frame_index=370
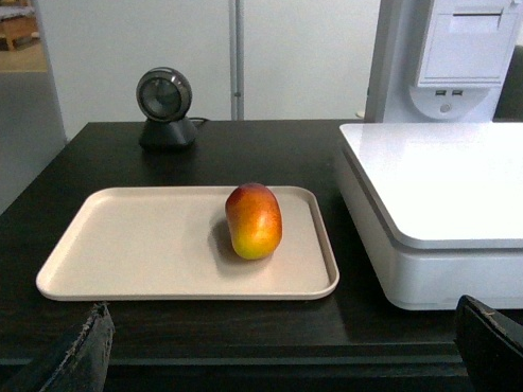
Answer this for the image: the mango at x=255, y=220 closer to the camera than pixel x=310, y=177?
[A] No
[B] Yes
B
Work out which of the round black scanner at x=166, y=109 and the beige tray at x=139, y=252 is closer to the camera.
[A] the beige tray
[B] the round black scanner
A
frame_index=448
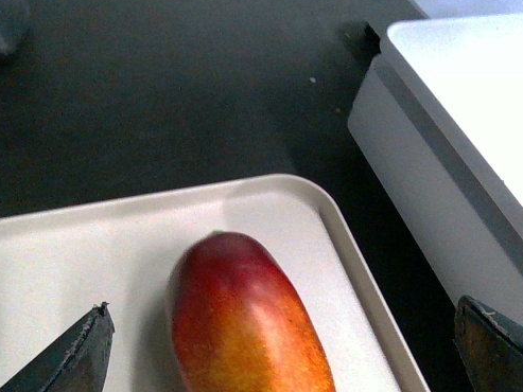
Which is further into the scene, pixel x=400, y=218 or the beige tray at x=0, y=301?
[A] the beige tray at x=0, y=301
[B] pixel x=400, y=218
B
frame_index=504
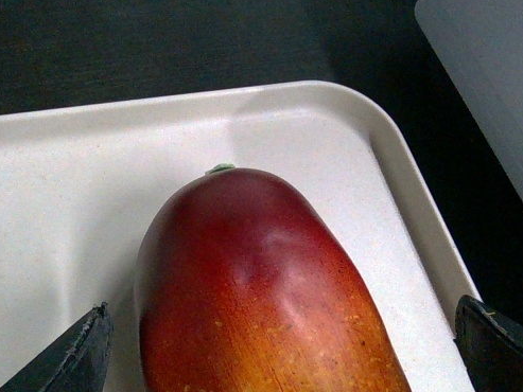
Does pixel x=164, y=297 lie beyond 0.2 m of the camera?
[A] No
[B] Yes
A
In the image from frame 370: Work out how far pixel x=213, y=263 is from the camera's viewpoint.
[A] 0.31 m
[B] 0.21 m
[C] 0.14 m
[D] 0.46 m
D
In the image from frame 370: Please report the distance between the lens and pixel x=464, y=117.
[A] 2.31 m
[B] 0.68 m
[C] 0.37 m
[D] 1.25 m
B
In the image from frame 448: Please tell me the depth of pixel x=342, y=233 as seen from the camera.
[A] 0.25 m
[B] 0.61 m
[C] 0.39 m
A
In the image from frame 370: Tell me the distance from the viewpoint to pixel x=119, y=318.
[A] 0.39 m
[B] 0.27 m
A
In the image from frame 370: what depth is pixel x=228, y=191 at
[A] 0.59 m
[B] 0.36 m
A
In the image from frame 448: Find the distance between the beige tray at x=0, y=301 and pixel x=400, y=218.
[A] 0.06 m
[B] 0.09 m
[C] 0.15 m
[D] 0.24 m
D
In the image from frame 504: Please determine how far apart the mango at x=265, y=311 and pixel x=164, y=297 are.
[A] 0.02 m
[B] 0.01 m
A
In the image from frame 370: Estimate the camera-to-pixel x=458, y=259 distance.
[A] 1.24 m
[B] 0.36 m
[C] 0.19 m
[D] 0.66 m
B
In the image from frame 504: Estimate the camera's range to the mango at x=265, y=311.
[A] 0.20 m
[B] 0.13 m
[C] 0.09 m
C
